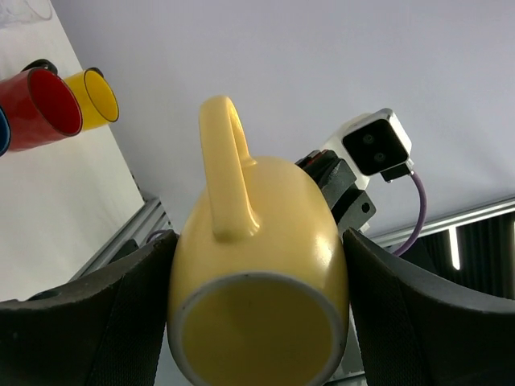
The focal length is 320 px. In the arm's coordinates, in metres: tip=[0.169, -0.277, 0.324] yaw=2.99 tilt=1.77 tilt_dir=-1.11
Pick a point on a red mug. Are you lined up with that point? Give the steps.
Red mug: pixel (52, 104)
Spot straight below the gripper: left of the picture
Gap right in the picture ≈ -0.163 m (measured in the arm's xy plane; from this camera angle, the point appears right of the landing spot)
Gap up in the picture ≈ 0.307 m
Picture right, in the arm's axes = (cos(yaw), sin(yaw)) = (cos(2.99), sin(2.99)) = (-0.989, 0.151)
Picture up, in the arm's axes = (-sin(yaw), cos(yaw)) = (-0.151, -0.989)
Move = gap right × picture right + gap up × picture up = -0.163 × (-0.989, 0.151) + 0.307 × (-0.151, -0.989) = (0.115, -0.328) m
New position = tip + move = (0.169, -0.277) + (0.115, -0.328) = (0.284, -0.605) m
Distance to move = √(0.115² + (-0.328)²) = 0.348 m
Lined up (within 0.02 m)? 0.348 ≥ 0.02, so no
